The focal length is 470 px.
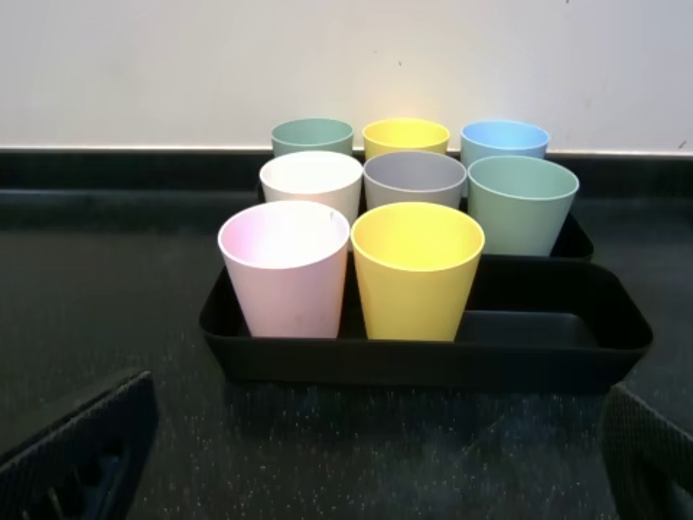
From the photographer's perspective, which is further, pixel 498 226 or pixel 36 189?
pixel 36 189

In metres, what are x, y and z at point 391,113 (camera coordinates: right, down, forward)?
(0.047, -0.149, 0.476)

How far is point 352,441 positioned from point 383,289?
8.6 centimetres

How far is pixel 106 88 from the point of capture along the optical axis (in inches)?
19.05

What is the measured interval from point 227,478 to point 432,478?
0.348 feet

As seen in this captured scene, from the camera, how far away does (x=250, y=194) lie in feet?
1.690

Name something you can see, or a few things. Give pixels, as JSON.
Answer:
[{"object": "black tray", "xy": [581, 340]}, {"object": "pink cup", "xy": [286, 267]}]

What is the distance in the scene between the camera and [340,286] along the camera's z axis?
280 millimetres

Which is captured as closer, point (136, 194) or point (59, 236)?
point (59, 236)

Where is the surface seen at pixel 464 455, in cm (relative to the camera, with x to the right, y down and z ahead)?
(6.4, 10.5, 25.0)

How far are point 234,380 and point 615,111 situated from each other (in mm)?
425

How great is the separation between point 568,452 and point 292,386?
0.531ft

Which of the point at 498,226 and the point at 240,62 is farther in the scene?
the point at 240,62

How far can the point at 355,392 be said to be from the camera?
0.288 m

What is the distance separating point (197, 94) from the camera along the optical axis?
1.581 ft

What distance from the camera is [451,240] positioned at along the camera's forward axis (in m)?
0.298

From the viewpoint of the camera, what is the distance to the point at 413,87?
46.1cm

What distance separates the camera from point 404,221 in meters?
0.305
